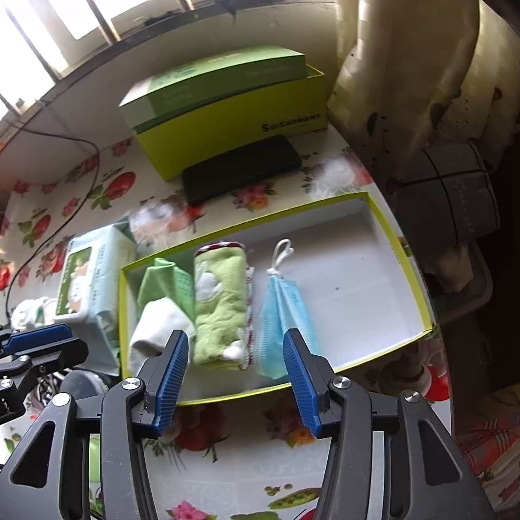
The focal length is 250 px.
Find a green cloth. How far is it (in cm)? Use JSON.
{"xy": [219, 269], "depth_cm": 21.6}
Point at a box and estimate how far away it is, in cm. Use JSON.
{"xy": [289, 107], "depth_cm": 28.1}
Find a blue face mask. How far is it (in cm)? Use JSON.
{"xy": [284, 311], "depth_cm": 19.5}
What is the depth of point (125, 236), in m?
0.28
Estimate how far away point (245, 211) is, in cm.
28.9
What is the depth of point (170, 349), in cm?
10.1
